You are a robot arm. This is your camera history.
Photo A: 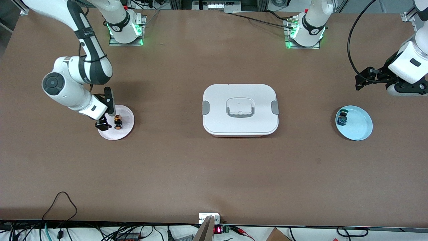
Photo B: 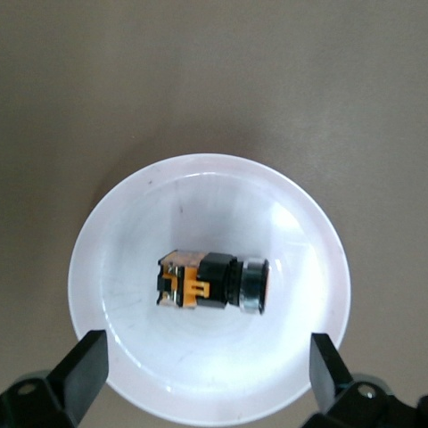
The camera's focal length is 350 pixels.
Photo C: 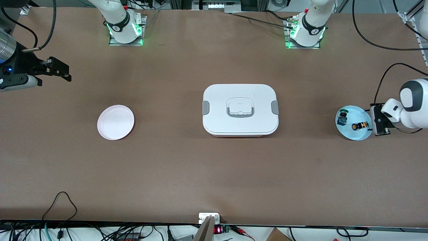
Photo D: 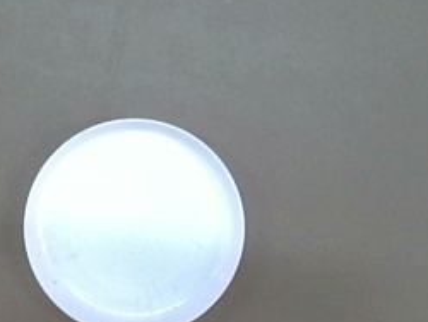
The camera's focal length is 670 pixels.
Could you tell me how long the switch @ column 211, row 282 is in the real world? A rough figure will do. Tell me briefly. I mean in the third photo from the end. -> I'd guess 66 mm.
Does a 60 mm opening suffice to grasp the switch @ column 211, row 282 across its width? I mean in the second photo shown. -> yes
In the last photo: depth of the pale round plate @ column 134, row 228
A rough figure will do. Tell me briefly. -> 570 mm, roughly.
